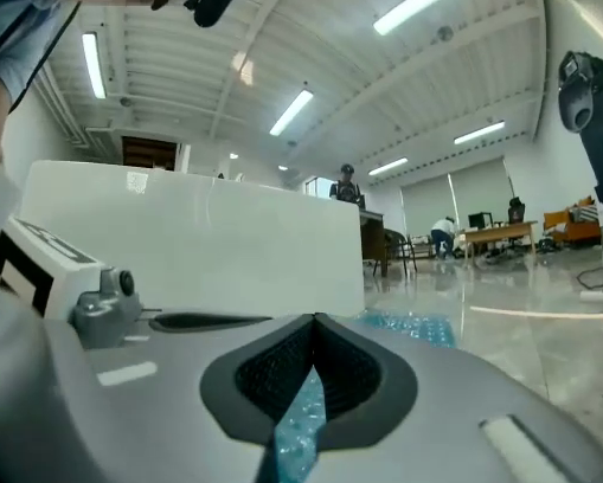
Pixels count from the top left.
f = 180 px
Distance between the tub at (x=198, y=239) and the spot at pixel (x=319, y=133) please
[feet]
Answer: I get 11.4ft.
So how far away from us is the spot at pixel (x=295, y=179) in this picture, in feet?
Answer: That's 15.7ft.
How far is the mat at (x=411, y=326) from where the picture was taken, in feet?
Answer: Estimated at 2.0ft.
